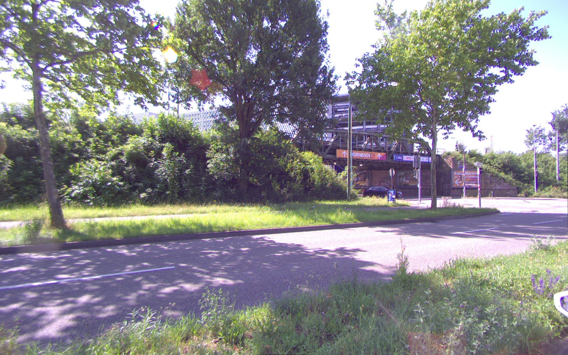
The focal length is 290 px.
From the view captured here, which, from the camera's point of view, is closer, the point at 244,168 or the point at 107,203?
the point at 107,203

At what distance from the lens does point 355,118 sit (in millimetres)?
21577

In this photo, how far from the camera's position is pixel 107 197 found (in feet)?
58.0

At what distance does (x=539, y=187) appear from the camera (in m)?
43.2

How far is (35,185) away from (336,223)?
1791cm

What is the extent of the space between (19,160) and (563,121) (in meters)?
84.5

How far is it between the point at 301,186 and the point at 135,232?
17425 millimetres

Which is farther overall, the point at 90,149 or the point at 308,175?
the point at 308,175

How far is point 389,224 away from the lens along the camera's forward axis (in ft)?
39.3

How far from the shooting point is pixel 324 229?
10.5 metres

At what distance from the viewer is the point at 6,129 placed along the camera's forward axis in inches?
692

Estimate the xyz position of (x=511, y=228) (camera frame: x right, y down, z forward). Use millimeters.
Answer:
(8092, 1668, 10435)

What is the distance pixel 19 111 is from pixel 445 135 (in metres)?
30.7

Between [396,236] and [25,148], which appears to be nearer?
[396,236]

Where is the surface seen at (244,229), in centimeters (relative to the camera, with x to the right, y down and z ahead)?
(-137, 156, 947)

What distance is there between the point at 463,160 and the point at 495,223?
39.9 metres

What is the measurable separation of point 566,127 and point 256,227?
74.8 metres

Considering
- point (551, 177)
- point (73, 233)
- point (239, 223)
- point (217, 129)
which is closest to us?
point (73, 233)

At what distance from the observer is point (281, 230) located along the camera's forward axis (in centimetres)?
1012

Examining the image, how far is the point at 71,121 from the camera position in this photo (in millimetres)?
23357

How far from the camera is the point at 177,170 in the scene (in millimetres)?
21802

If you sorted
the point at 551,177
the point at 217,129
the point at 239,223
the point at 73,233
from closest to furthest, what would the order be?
the point at 73,233
the point at 239,223
the point at 217,129
the point at 551,177

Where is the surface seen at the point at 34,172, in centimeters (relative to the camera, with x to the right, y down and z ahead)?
(-1544, -43, 1787)
